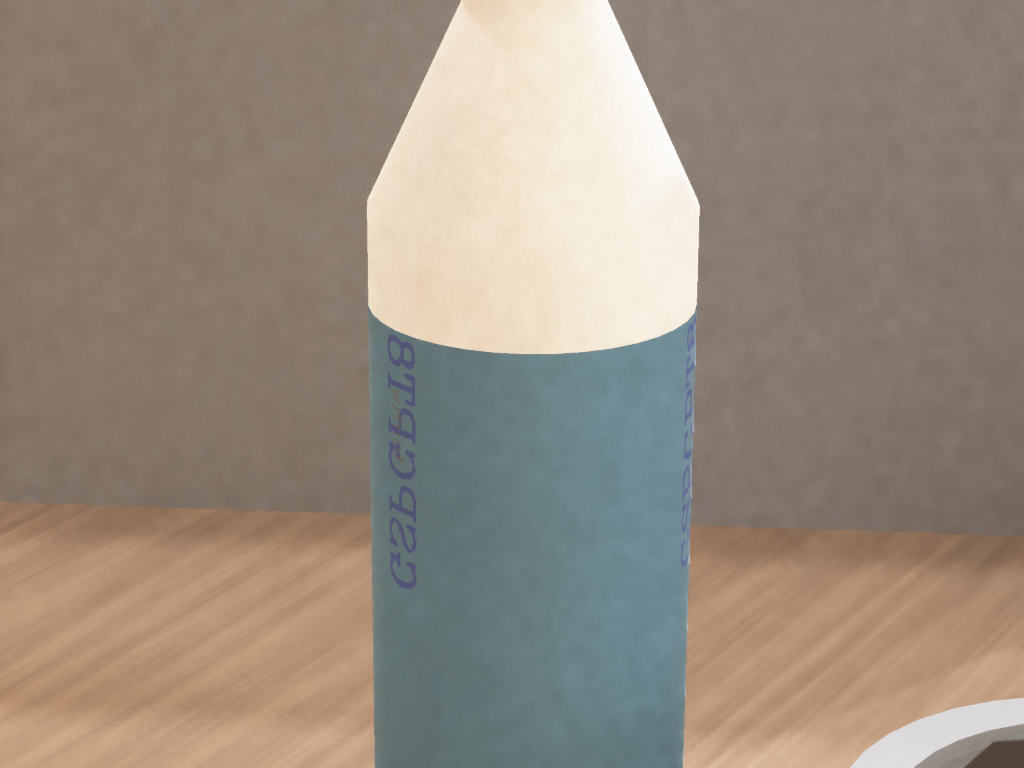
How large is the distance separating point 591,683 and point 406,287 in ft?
0.267

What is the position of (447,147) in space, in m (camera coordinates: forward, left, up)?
(0.460, 0.011, 0.041)

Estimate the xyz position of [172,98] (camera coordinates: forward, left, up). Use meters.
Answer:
(0.647, 0.084, 0.070)

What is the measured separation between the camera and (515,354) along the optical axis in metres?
0.459

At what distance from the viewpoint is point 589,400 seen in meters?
0.464

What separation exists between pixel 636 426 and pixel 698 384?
0.635 feet

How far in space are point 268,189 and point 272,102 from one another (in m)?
0.022

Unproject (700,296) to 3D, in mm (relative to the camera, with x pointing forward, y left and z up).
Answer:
(654, -47, 22)

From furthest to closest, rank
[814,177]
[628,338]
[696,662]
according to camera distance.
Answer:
[814,177] → [696,662] → [628,338]

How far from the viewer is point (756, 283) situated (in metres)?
0.652

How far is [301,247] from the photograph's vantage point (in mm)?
658

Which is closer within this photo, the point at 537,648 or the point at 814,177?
the point at 537,648

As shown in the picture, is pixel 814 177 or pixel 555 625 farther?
pixel 814 177

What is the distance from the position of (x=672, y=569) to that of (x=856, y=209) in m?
0.181

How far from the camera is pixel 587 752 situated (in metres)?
0.488

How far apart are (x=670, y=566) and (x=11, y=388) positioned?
0.813 ft

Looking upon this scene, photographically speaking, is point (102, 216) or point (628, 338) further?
point (102, 216)

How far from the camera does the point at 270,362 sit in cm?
66.9

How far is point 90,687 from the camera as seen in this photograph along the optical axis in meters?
0.587

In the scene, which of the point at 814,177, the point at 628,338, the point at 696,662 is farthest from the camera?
the point at 814,177

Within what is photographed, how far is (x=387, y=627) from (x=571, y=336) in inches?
2.88

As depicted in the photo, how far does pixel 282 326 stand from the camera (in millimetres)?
665

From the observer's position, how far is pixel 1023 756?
25.1cm
